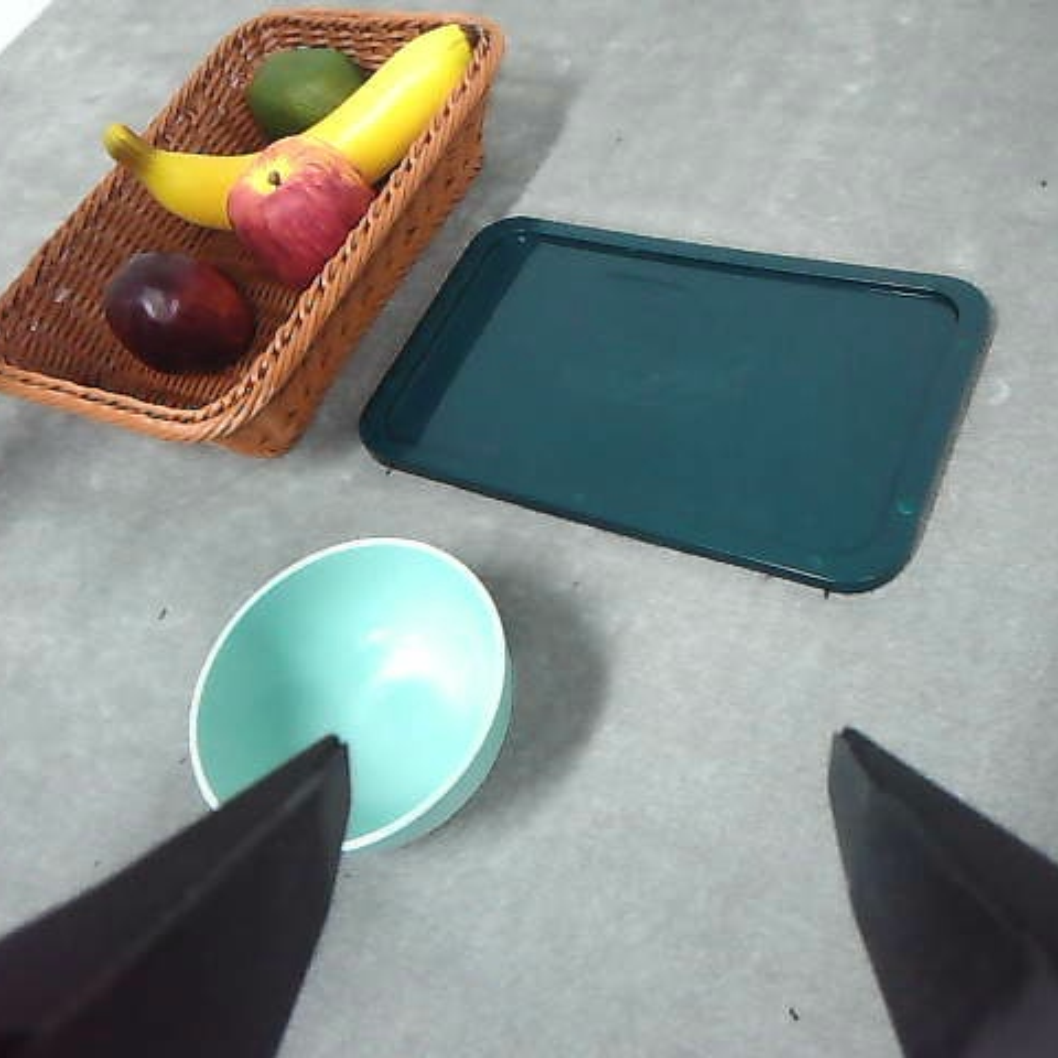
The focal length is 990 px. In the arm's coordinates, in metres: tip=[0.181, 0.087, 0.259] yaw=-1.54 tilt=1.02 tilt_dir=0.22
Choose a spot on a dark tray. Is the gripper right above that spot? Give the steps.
Dark tray: pixel (679, 400)
Where the gripper would land: (802, 1053)
Error right in the picture ~ -0.023 m
Error up in the picture ~ 0.264 m
Picture right, in the arm's axes = (cos(yaw), sin(yaw)) = (cos(-1.54), sin(-1.54)) = (0.031, -1.000)
Picture up, in the arm's axes = (-sin(yaw), cos(yaw)) = (1.000, 0.031)
Move = error right * picture right + error up * picture up = -0.023 * (0.031, -1.000) + 0.264 * (1.000, 0.031) = (0.263, 0.031) m
Goal = tip + move = (0.181, 0.087) + (0.263, 0.031) = (0.444, 0.118) m
Length of the move = sqrt(0.263**2 + 0.031**2) = 0.265 m
Lined up (within 0.02 m)? 0.265 >= 0.02, so no
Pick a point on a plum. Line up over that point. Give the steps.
Plum: pixel (177, 307)
Where the gripper would land: (802, 1053)
Error right in the picture ~ -0.255 m
Error up in the picture ~ 0.319 m
Picture right, in the arm's axes = (cos(yaw), sin(yaw)) = (cos(-1.54), sin(-1.54)) = (0.031, -1.000)
Picture up, in the arm's axes = (-sin(yaw), cos(yaw)) = (1.000, 0.031)
Move = error right * picture right + error up * picture up = -0.255 * (0.031, -1.000) + 0.319 * (1.000, 0.031) = (0.311, 0.265) m
Goal = tip + move = (0.181, 0.087) + (0.311, 0.265) = (0.492, 0.352) m
Length of the move = sqrt(0.311**2 + 0.265**2) = 0.409 m
Lined up to begin with (within 0.02 m)? 0.409 >= 0.02, so no
